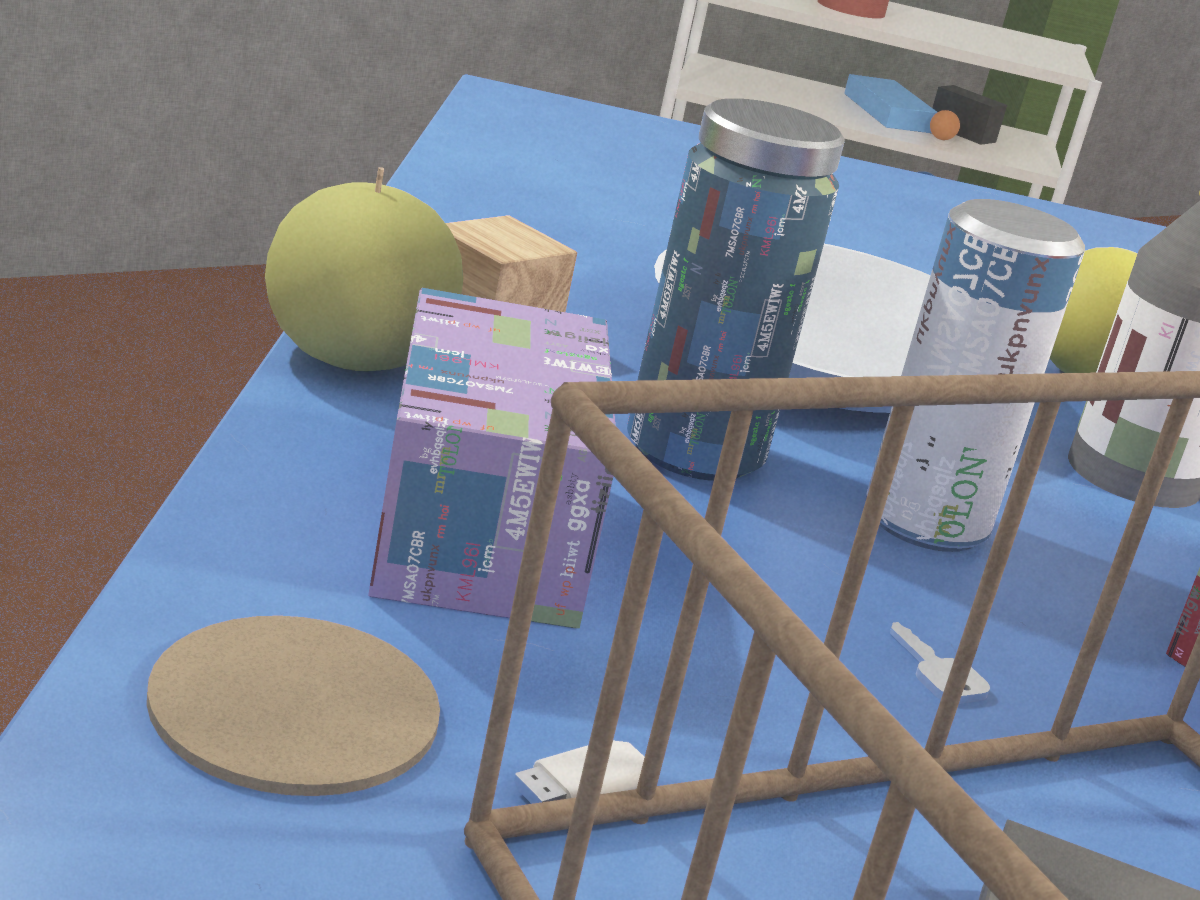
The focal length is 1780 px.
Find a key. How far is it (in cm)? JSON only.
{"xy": [938, 668], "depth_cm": 62.6}
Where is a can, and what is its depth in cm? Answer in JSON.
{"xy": [978, 330], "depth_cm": 67.3}
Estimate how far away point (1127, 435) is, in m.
0.79
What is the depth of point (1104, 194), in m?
4.61
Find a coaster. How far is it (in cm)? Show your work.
Pixel: (292, 705)
Opposite edges: (147, 693), (438, 717)
Size in pixels = sqrt((438 - 147)^2 + (717 - 693)^2) = 292 px
Physical size ≈ 8.6 cm
Depth = focal length * physical size / size in pixels = 1780 * 8.6 / 292 = 52.4 cm
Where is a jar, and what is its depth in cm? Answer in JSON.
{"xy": [737, 272], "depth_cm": 68.8}
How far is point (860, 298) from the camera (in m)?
0.93
